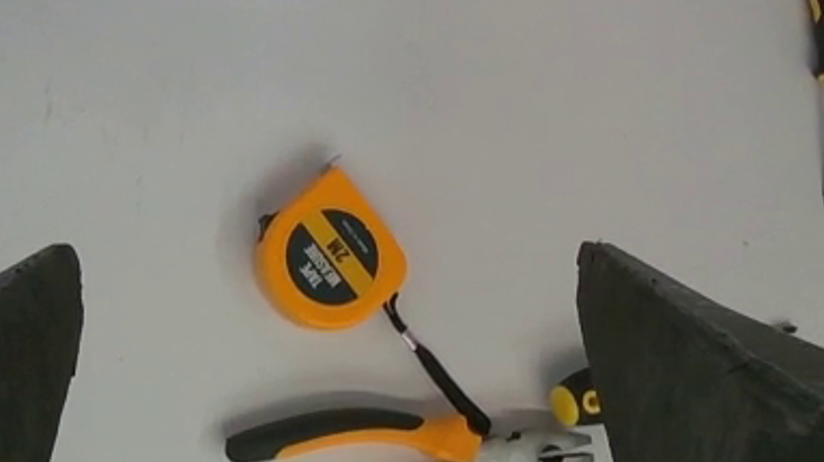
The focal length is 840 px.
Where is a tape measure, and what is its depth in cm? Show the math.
Pixel: (330, 263)
Endpoints: (285, 206), (368, 316)
Span in pixels = √((368 − 285)² + (316 − 206)²) = 138 px
Physical span ≈ 5.8 cm
Distance from the camera = focal length × physical span / span in pixels = 840 × 5.8 / 138 = 35.3 cm
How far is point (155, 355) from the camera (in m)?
0.34
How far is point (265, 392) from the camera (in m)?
0.35
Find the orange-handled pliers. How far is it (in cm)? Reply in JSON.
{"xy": [528, 460], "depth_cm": 36.6}
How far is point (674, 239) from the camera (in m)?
0.43
